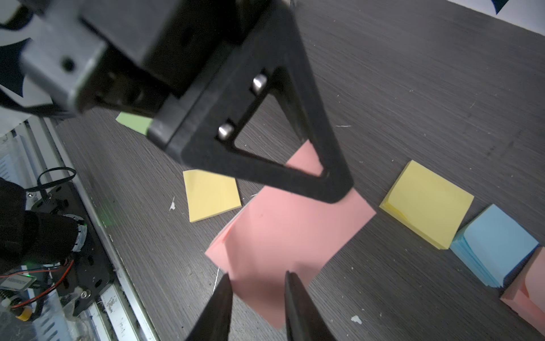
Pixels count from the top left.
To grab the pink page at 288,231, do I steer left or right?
right
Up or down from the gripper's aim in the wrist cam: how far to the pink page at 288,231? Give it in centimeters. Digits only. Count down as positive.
-2
